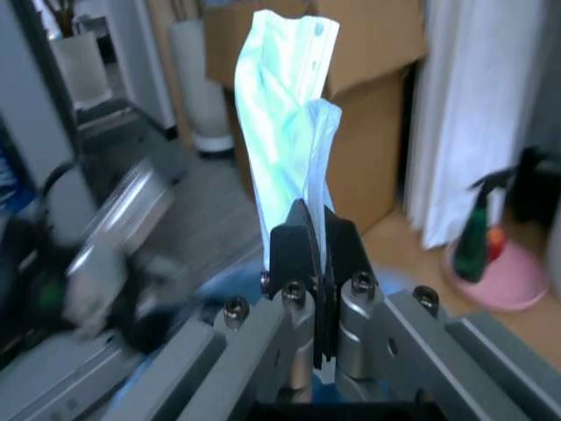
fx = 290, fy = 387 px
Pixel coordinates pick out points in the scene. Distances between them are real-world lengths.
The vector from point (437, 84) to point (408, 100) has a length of 144mm.
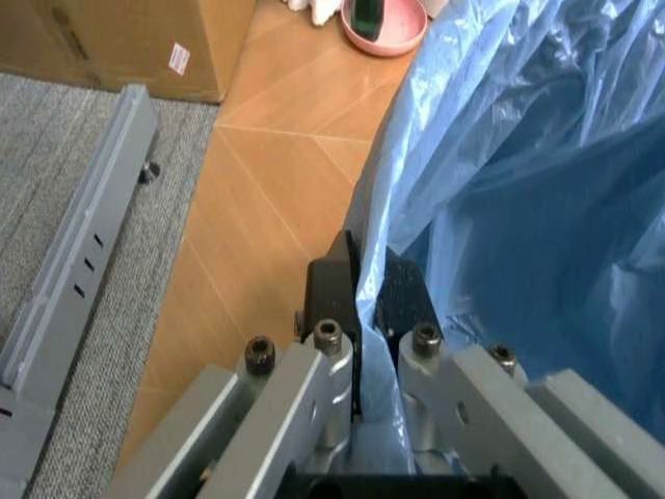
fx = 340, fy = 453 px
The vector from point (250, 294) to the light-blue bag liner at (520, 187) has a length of 414mm.
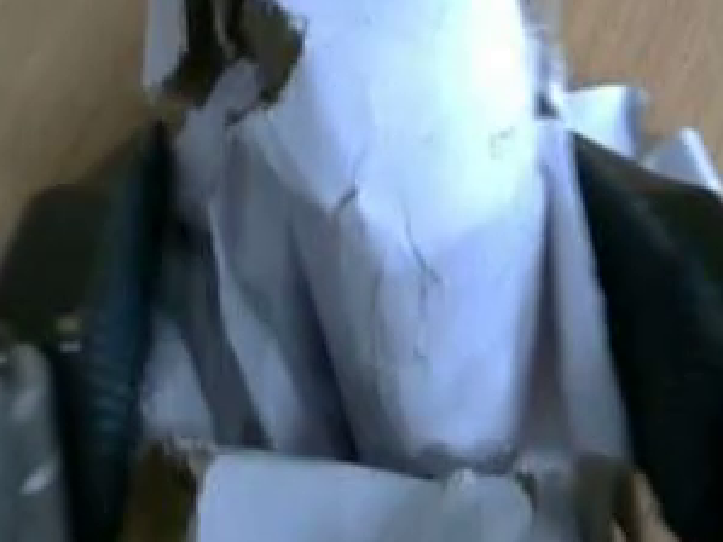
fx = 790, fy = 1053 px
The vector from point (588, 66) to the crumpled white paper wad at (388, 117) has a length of 72mm.
